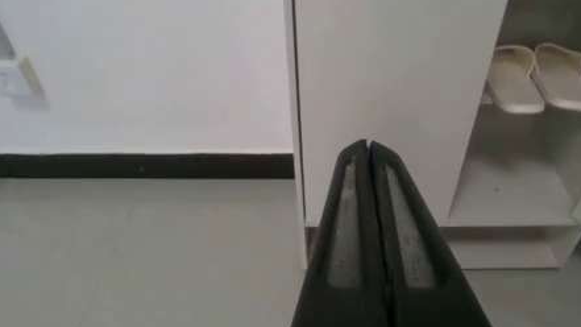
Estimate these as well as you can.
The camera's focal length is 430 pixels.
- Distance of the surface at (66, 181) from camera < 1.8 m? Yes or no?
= yes
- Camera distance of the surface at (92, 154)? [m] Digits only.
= 0.993
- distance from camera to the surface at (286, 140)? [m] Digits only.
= 0.937
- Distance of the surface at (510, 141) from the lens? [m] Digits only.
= 0.858
